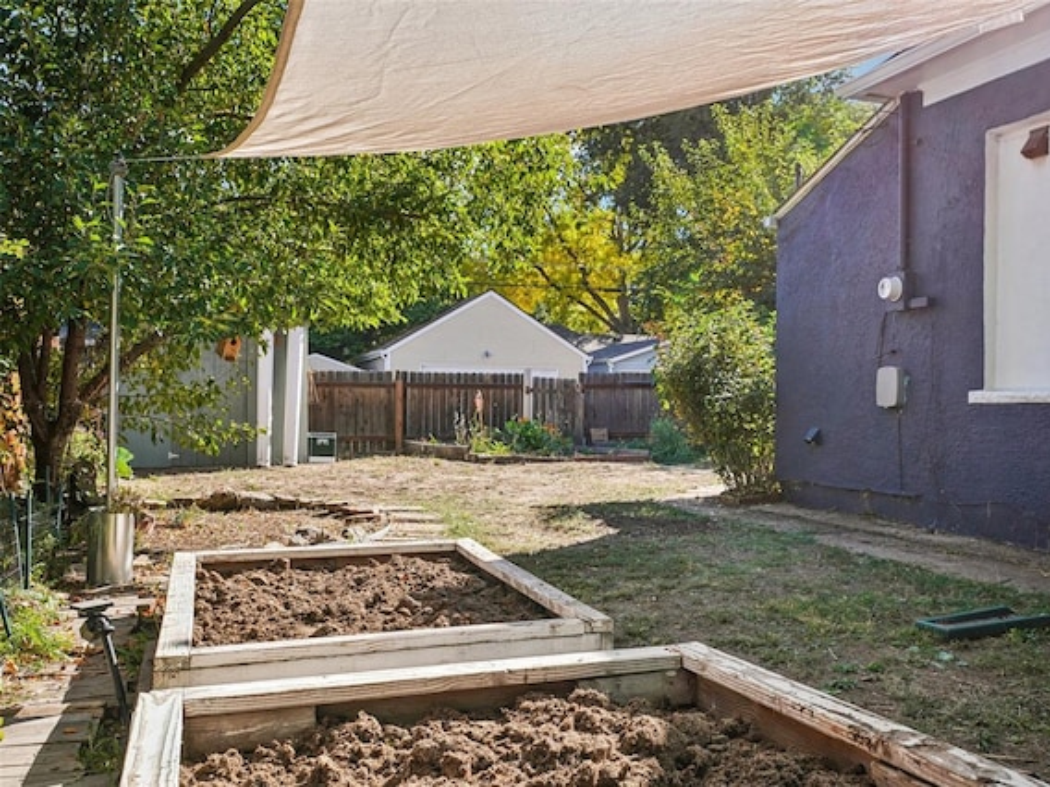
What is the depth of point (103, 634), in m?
2.98
